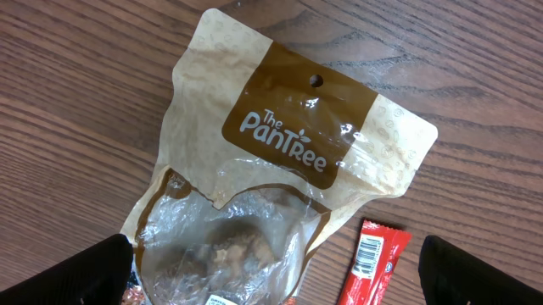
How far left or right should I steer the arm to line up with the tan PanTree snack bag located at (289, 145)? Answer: Right 0.011 meters.
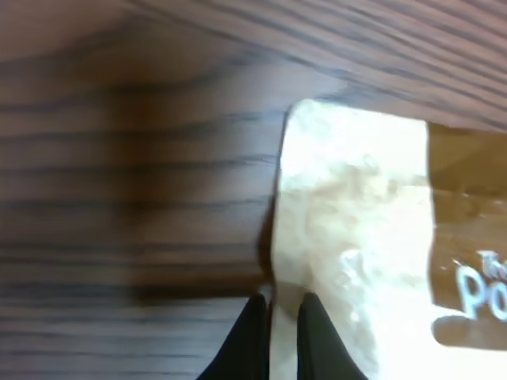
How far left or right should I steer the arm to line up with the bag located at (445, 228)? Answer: Right 0.053 meters.
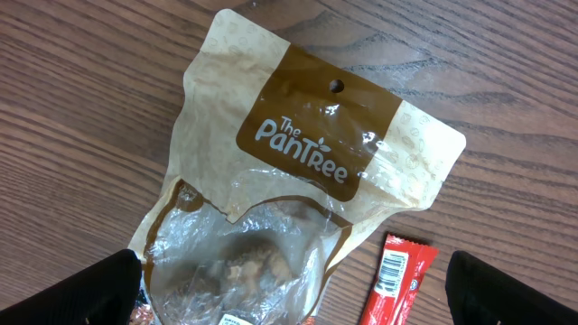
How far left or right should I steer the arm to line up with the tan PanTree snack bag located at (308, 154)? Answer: Right 0.011 meters.
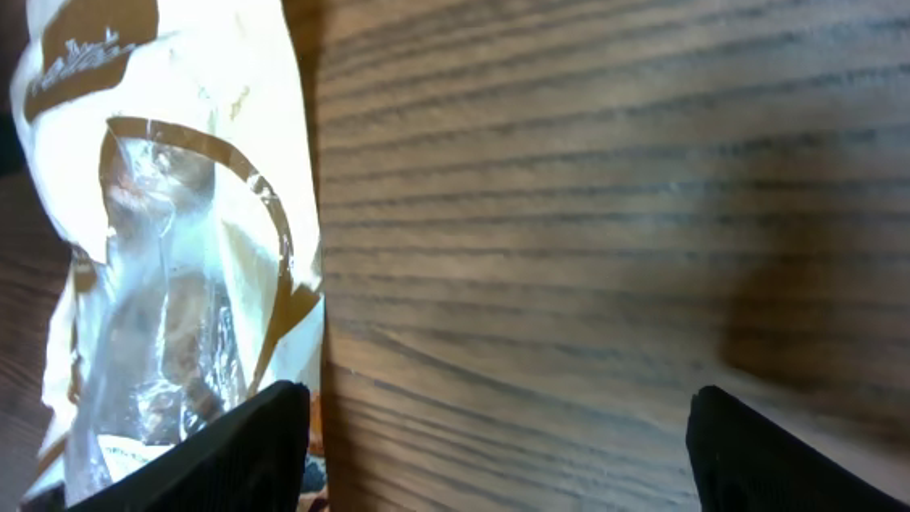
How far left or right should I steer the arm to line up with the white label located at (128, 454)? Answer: Left 0.128 meters.
